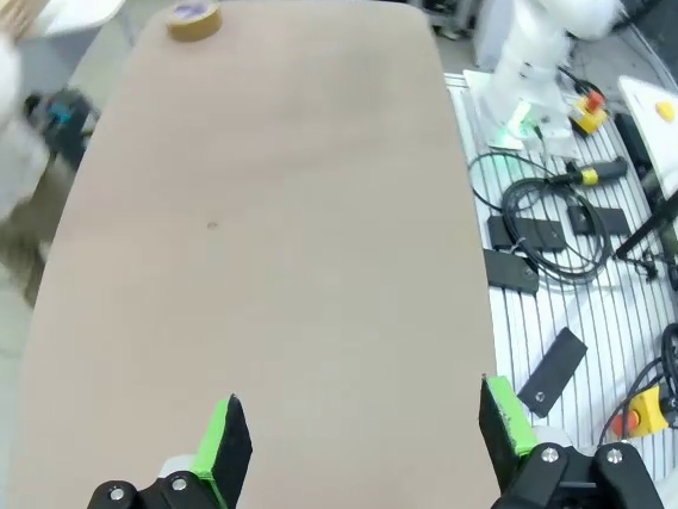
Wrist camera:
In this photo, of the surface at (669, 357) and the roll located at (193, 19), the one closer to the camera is the surface at (669, 357).
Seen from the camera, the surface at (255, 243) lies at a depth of 54 centimetres.
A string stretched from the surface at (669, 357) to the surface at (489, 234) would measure 41 centimetres.
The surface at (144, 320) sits 48 centimetres from the camera.
